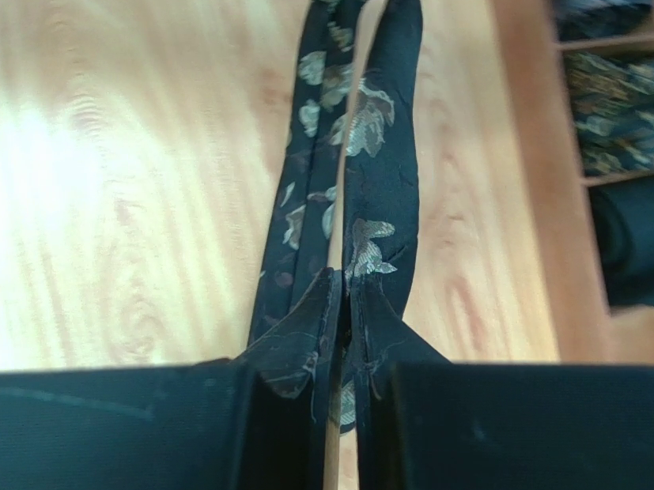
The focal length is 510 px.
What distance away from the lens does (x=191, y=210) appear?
29.8 cm

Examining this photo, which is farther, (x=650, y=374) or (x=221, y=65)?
(x=221, y=65)

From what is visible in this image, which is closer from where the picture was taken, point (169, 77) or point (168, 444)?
point (168, 444)

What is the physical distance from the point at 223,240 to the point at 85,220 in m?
0.075

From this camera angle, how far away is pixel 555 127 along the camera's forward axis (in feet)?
0.997

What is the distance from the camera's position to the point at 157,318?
0.294 m

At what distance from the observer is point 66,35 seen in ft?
0.933

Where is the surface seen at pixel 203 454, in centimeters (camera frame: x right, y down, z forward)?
(-0.8, 1.3, 3.2)

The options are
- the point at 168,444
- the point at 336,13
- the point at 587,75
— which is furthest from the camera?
the point at 336,13

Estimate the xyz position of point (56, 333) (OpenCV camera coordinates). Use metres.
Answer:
(-0.146, 0.048, 0.283)

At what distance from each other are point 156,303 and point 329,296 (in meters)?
0.197

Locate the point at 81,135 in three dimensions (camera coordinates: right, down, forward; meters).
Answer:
(-0.136, -0.061, 0.286)

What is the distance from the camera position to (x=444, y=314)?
0.331m

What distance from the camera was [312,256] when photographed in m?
0.300

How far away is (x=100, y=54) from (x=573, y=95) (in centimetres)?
27.4

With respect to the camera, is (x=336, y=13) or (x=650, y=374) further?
(x=336, y=13)

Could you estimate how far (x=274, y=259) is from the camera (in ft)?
0.994

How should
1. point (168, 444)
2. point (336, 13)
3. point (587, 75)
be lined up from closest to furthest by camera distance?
point (168, 444)
point (587, 75)
point (336, 13)

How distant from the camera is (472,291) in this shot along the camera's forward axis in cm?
33.5

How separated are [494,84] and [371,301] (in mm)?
274

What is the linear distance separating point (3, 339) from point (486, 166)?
0.304 meters

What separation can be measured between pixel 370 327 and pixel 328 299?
0.070 ft

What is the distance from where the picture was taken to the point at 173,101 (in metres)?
0.296
